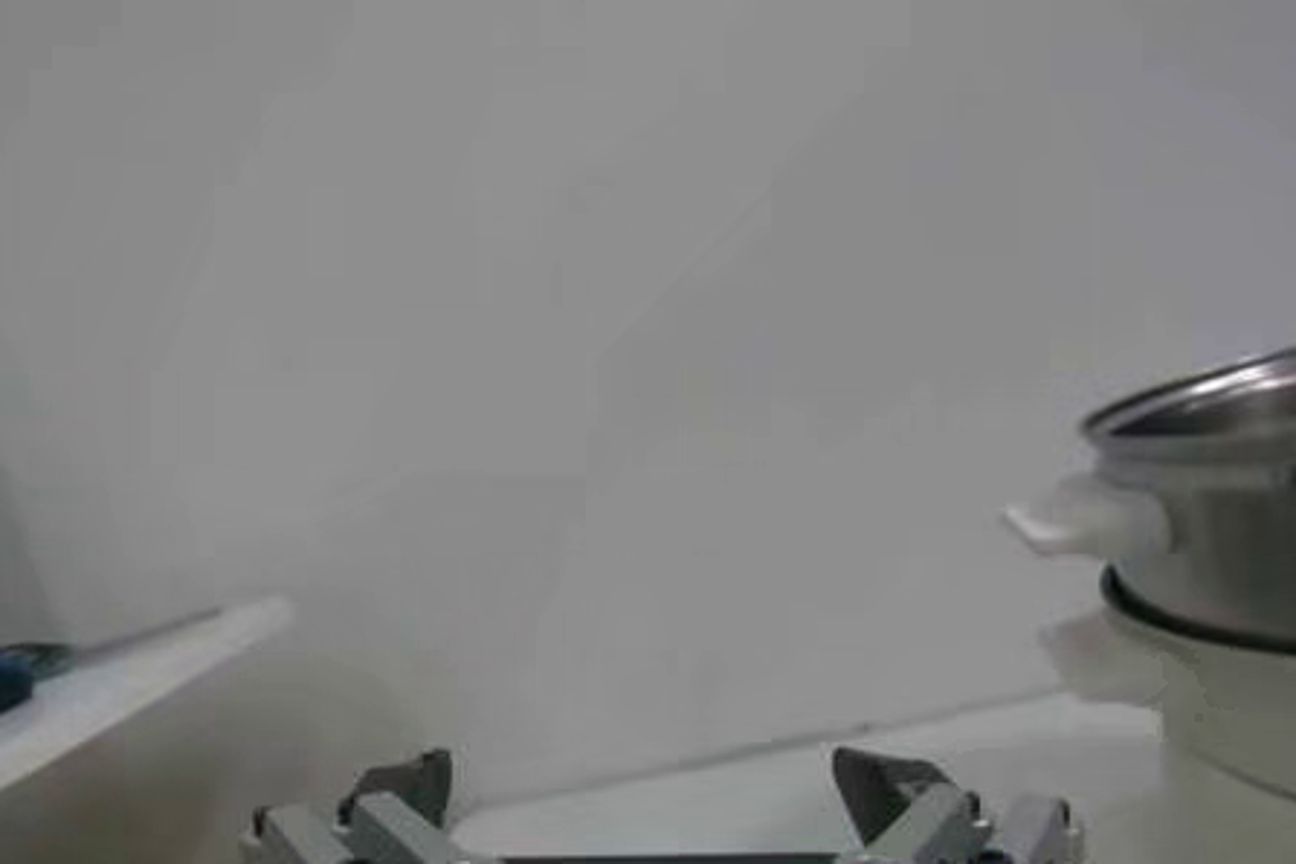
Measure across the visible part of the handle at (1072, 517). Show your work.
Real span ≈ 6.2 cm
Edges: (1004, 517), (1166, 517)
Apparent span = 1166 - 1004 = 162 px
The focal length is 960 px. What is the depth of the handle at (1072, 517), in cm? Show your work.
Depth = focal length × real span / apparent span = 960 × 6.2 / 162 = 36.7 cm
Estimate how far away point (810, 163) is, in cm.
66.3
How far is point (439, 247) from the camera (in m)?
0.71
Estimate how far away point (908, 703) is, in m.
0.71
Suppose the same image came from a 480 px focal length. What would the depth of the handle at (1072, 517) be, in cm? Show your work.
Depth = focal length × real span / apparent span = 480 × 6.2 / 162 = 18.4 cm
